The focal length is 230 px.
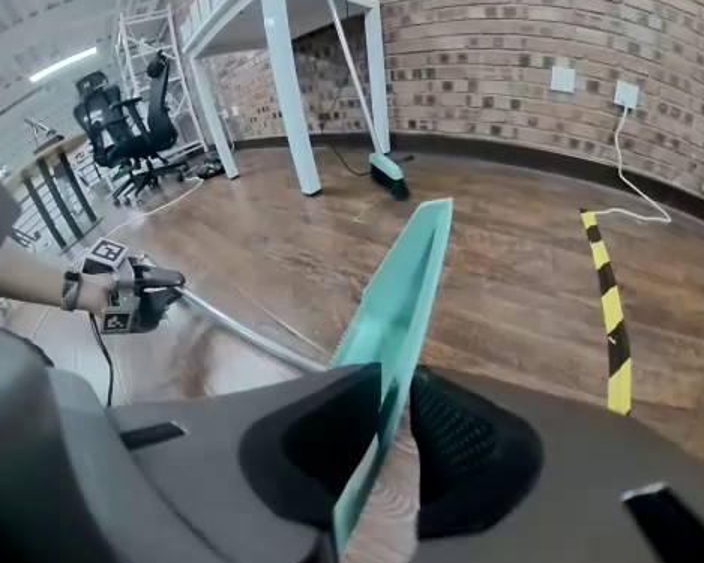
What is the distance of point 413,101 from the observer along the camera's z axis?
76.6 cm

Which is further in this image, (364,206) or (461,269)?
(364,206)

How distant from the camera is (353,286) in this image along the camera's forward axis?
1.410 ft

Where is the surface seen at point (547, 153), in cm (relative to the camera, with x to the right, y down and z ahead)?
(73.1, -47.3, 57.0)

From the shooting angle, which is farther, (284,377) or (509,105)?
(509,105)

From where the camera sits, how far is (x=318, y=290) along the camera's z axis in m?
0.44

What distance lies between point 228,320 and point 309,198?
1.589 feet

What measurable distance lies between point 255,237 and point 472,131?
905 mm

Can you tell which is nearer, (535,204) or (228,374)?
(228,374)

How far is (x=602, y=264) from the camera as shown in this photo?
300mm

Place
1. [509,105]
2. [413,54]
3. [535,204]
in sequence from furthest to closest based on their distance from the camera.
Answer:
[413,54], [509,105], [535,204]

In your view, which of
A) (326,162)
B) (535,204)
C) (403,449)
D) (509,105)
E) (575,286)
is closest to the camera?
(403,449)

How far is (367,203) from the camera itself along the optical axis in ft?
2.13

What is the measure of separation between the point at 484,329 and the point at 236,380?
38.8 centimetres

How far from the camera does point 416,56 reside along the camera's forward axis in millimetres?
619

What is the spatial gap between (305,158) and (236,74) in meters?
1.50

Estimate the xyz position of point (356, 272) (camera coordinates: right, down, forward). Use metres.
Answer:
(0.009, -0.018, 0.454)

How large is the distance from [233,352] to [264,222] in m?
0.43

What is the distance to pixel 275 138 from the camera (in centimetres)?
146.9

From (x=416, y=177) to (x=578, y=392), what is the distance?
75.2cm

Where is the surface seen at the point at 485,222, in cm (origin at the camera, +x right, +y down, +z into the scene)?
(32.7, -14.0, 47.8)

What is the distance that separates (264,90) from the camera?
47.83 inches

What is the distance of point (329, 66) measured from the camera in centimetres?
86.6
